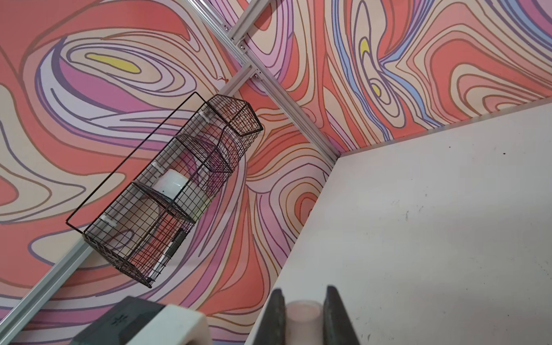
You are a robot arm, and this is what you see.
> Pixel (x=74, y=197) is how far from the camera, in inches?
22.3 in
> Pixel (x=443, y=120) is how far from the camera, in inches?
22.6 in
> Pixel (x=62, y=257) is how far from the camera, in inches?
20.6 in
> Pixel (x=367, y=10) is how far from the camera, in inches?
19.9 in
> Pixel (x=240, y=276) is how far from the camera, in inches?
27.9 in
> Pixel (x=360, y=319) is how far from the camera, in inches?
17.2 in
